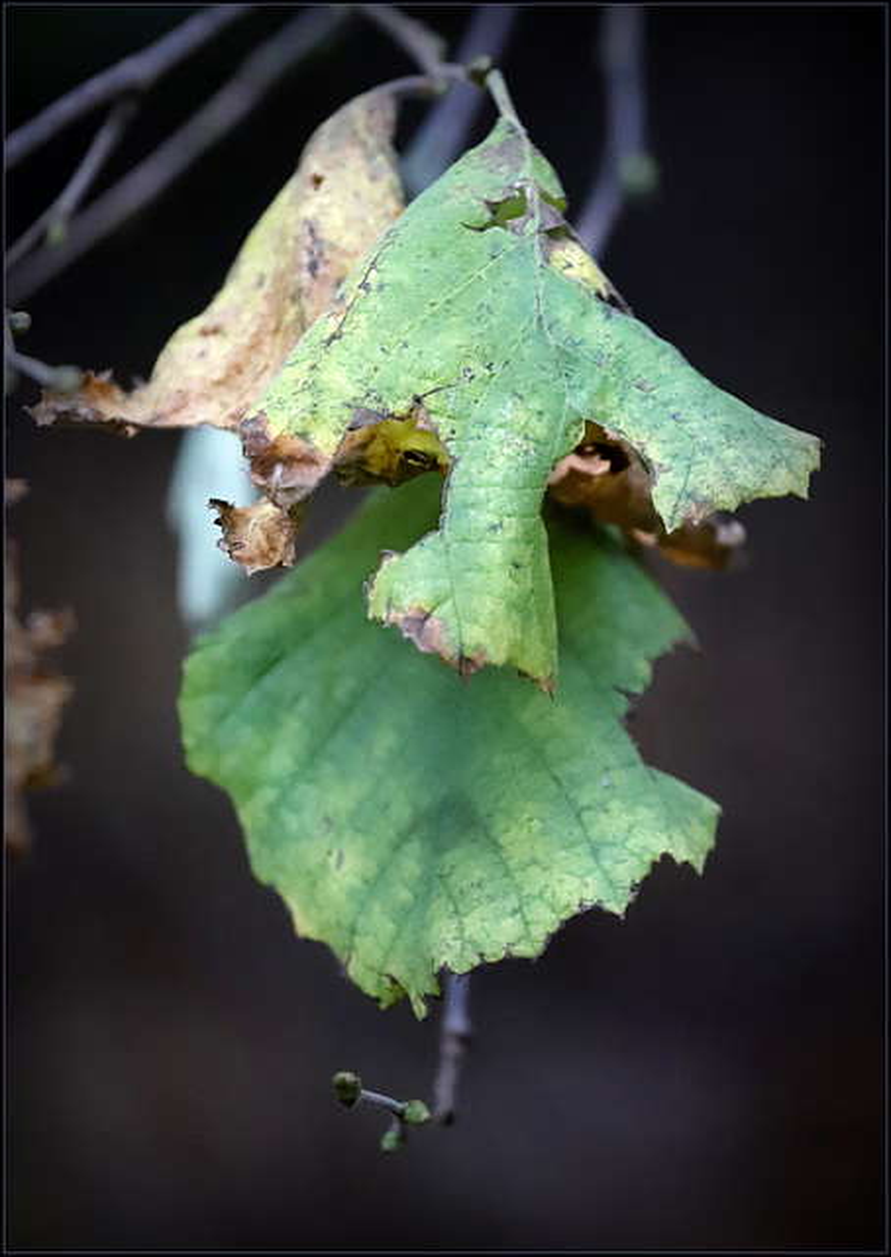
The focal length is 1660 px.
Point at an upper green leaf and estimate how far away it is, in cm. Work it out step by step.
Position in the image: (503, 401)
Opposite edges: (377, 244), (668, 527)
Size in the image = sqrt((668 - 377)^2 + (527 - 244)^2) = 406 px
Physical size: about 5.2 cm
Depth = focal length * physical size / size in the image = 1660 * 5.2 / 406 = 21.3 cm
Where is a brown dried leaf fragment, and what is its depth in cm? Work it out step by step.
Position in the image: (263, 287)
Opposite edges: (130, 433), (393, 103)
Size in the image = sqrt((393 - 130)^2 + (433 - 103)^2) = 422 px
Physical size: about 6.2 cm
Depth = focal length * physical size / size in the image = 1660 * 6.2 / 422 = 24.4 cm
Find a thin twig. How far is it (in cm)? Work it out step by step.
Position in the image: (452, 1045)
Opposite edges: (444, 1124), (462, 975)
Size in the image = sqrt((462 - 444)^2 + (1124 - 975)^2) = 150 px
Physical size: about 2.6 cm
Depth = focal length * physical size / size in the image = 1660 * 2.6 / 150 = 28.8 cm
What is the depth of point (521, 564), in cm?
20.2
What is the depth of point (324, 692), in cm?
24.7
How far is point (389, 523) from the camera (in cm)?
25.4
